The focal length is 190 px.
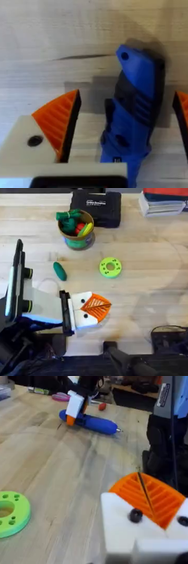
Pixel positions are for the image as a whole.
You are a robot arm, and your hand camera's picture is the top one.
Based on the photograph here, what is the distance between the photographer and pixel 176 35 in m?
0.173

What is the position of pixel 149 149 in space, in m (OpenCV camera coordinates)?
(0.063, 0.063, 0.211)

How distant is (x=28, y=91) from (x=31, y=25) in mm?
74

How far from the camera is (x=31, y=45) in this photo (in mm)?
210

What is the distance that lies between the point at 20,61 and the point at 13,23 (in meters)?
0.039

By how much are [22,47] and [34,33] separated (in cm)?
2.1

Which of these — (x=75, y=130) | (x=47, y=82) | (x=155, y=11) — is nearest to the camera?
(x=155, y=11)

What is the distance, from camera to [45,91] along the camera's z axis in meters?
0.231

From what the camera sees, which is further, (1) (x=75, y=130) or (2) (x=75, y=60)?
(1) (x=75, y=130)

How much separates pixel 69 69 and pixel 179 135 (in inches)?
5.93

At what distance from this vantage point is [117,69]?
0.658ft

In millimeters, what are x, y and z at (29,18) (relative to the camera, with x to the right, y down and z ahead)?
(-62, -74, 198)

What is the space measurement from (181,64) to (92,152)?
0.159 metres

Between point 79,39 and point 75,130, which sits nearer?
point 79,39

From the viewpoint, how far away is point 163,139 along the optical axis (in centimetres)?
22.7

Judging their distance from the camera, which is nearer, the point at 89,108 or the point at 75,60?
the point at 75,60

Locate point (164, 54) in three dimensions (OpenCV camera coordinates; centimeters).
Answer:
(7.1, -4.0, 18.3)

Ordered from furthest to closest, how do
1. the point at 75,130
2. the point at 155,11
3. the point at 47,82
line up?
the point at 75,130, the point at 47,82, the point at 155,11

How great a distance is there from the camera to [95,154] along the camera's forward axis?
0.849 feet

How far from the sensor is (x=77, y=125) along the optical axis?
243 millimetres

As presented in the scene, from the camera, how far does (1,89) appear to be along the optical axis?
24.2cm

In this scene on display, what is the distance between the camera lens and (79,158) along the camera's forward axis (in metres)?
0.267

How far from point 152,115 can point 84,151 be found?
0.122m
